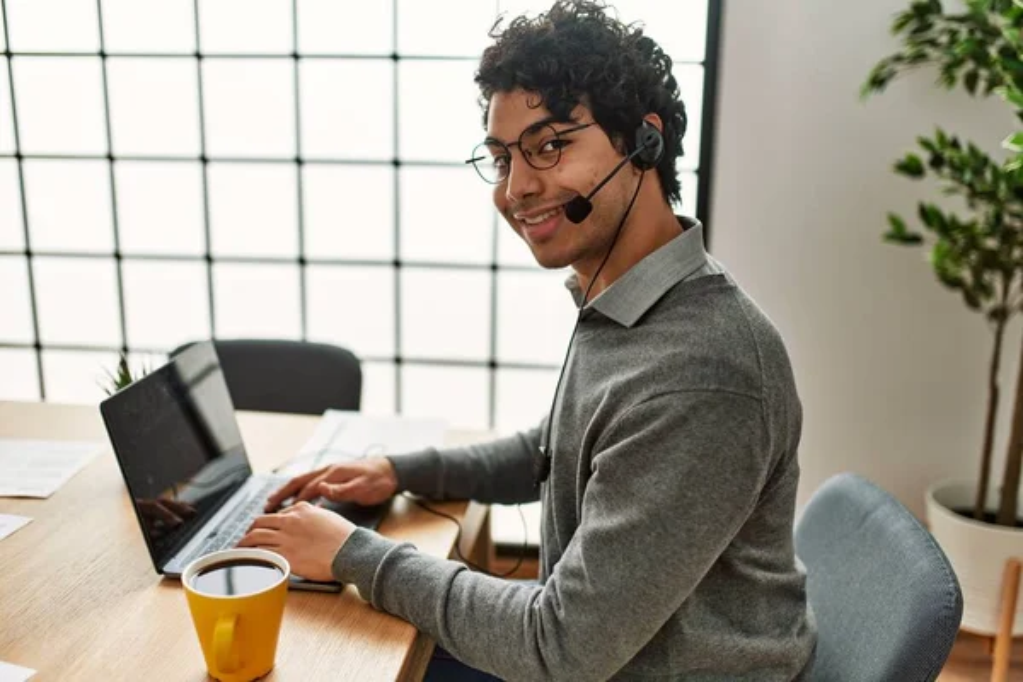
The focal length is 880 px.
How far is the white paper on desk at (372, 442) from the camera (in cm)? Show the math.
Opposite edges: (278, 468), (446, 433)
Real size: about 31.7 cm
Size in the image = sqrt((446 - 278)^2 + (468 - 433)^2) = 172 px
Distance = focal length * real size / size in the image = 880 * 31.7 / 172 = 162.2 cm
